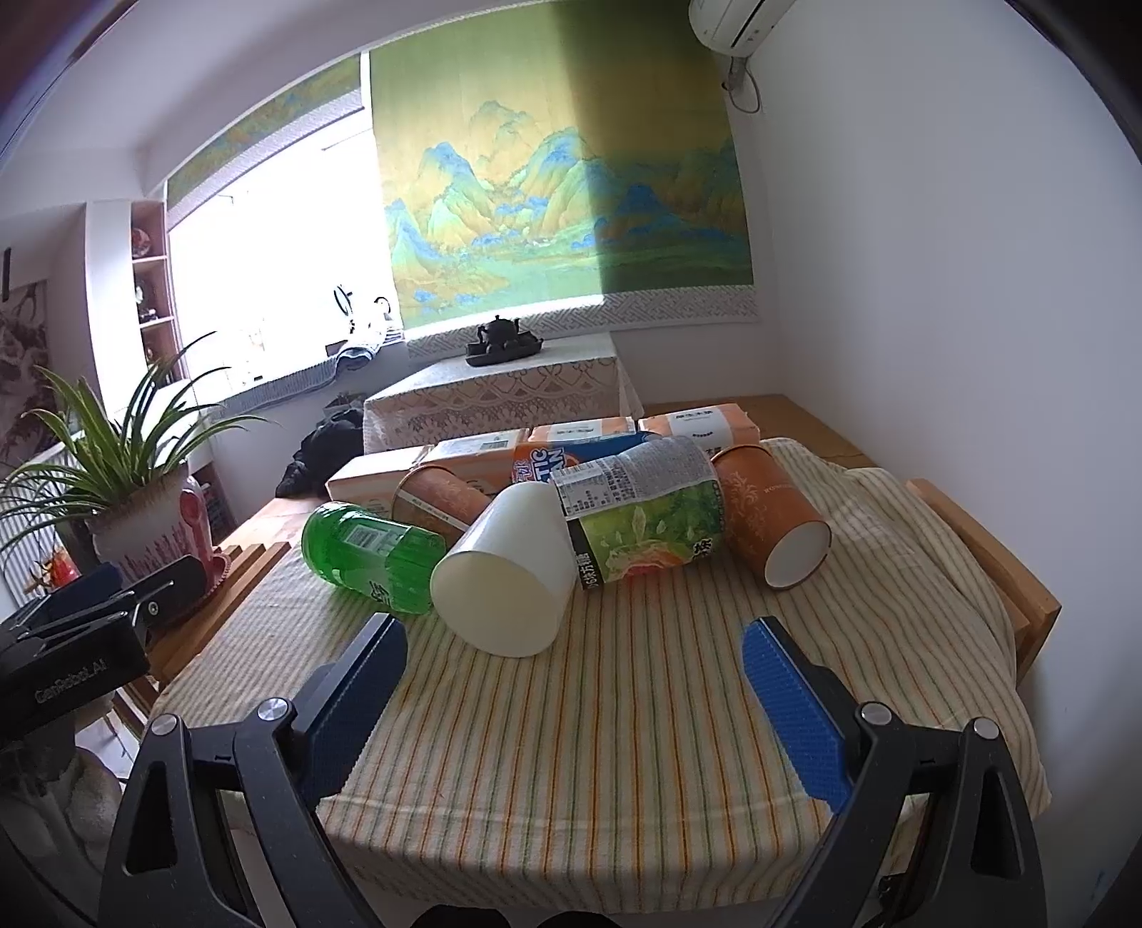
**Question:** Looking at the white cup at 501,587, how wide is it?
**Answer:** 9.1 cm

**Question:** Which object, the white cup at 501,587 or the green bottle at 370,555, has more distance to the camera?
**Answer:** the green bottle

